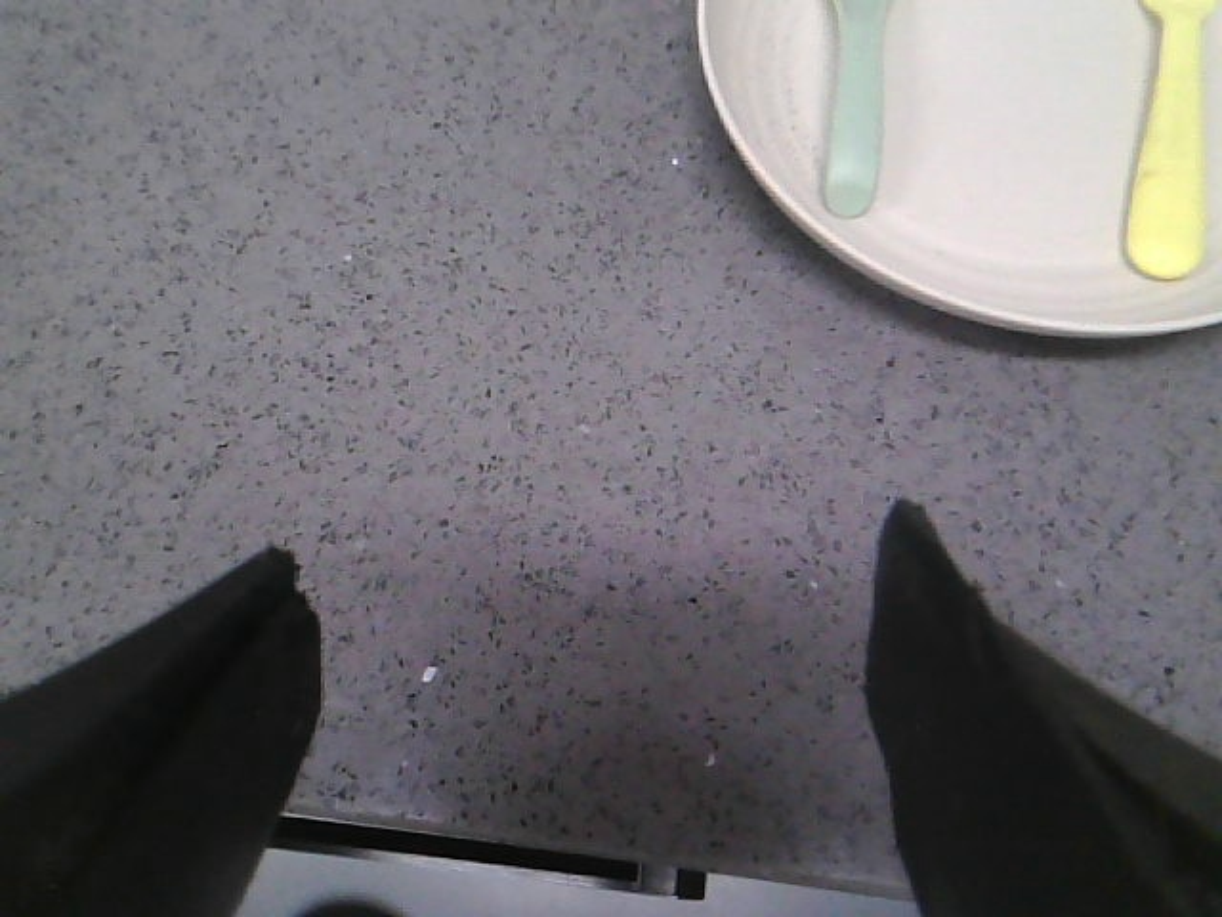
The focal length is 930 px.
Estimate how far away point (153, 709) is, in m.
0.075
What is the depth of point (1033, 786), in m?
0.078
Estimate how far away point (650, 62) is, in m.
0.335
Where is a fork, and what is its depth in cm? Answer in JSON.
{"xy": [854, 151], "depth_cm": 29.7}
